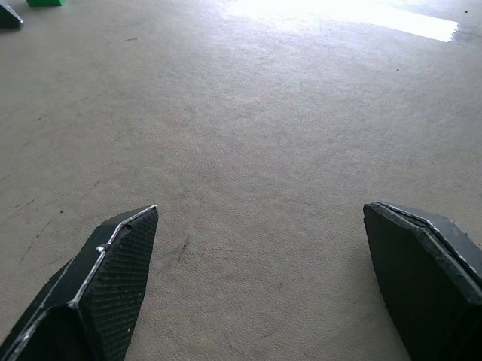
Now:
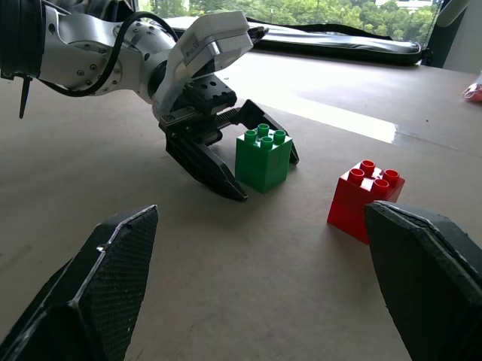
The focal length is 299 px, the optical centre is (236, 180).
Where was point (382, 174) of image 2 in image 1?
moved
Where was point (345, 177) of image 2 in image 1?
moved
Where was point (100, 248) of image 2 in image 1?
on the gripper
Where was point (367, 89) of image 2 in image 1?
out of view
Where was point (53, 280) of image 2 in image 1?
on the gripper
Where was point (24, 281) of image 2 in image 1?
out of view
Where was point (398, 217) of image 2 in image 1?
on the gripper
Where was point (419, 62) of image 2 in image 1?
out of view
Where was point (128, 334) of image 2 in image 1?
on the gripper
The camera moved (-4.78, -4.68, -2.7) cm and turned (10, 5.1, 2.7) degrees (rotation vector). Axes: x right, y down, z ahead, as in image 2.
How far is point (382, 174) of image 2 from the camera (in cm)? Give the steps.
Same point in image 1: it moved, so can't triangulate
Depth by eye: about 19.3 cm
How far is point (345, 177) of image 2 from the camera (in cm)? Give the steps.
Same point in image 1: it moved, so can't triangulate
Depth by eye: about 19.1 cm
